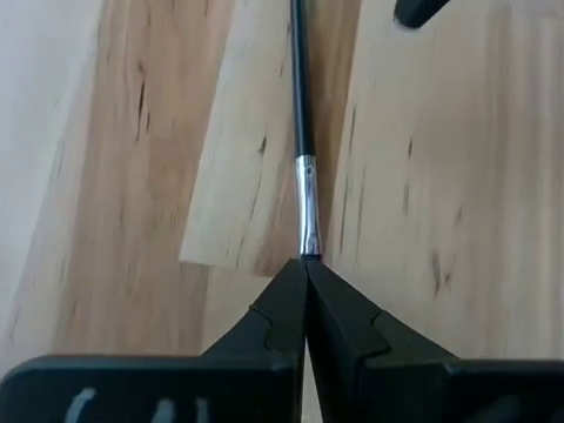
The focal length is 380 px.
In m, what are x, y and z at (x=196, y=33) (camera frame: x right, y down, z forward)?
(-0.028, -0.059, 0.126)

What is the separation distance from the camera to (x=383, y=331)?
0.218 feet

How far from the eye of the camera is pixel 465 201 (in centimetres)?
12.5

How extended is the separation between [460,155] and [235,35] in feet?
0.28

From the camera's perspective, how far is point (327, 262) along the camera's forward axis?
0.383ft

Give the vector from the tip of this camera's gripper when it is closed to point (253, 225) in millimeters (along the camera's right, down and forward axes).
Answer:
(-17, -16, 7)

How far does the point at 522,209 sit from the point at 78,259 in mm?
141

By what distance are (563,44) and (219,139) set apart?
0.13 meters

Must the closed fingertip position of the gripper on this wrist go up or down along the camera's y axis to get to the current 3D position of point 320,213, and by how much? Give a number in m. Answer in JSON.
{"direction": "up", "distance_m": 0.020}

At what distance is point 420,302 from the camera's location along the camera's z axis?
11.7 cm

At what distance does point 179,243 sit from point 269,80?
61 millimetres

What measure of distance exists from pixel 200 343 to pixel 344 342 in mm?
56

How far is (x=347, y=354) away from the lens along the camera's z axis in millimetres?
67

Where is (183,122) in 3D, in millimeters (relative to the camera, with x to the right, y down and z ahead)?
(-31, -28, 120)

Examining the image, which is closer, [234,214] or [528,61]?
[234,214]

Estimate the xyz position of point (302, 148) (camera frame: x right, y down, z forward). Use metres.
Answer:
(0.006, -0.020, 0.121)

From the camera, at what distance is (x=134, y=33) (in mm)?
124

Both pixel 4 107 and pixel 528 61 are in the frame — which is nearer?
pixel 4 107

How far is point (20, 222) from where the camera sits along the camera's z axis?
0.360 feet

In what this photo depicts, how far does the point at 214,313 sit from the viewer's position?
111 millimetres

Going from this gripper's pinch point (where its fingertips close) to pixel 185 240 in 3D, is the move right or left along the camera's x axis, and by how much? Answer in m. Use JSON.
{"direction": "left", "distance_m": 0.037}

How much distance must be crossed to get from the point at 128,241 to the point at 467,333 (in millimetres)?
107

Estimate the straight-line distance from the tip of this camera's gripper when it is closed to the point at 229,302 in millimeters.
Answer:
25

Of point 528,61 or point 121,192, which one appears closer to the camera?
point 121,192

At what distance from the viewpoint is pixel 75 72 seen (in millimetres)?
120
